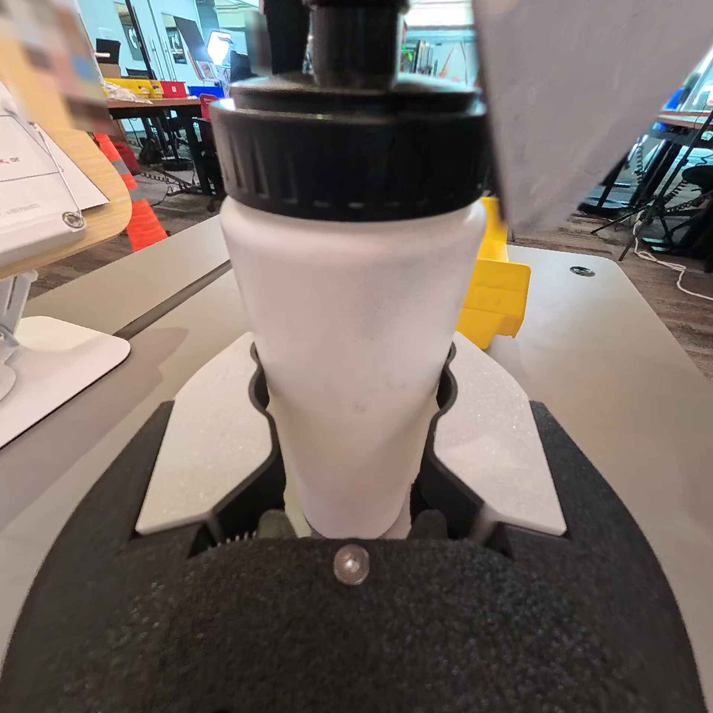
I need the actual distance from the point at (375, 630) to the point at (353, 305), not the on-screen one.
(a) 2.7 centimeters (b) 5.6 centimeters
(b) 5.6 centimeters
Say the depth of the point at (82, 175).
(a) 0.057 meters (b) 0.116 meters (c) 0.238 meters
(c) 0.238 meters
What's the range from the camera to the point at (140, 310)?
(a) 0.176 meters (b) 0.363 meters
(b) 0.363 meters
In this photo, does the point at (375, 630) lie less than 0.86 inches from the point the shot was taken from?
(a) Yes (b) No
(b) No
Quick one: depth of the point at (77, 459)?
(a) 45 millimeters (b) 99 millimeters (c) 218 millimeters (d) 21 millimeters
(c) 218 millimeters
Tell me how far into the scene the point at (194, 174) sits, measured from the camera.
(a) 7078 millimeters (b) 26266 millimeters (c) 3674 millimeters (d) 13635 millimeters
(c) 3674 millimeters
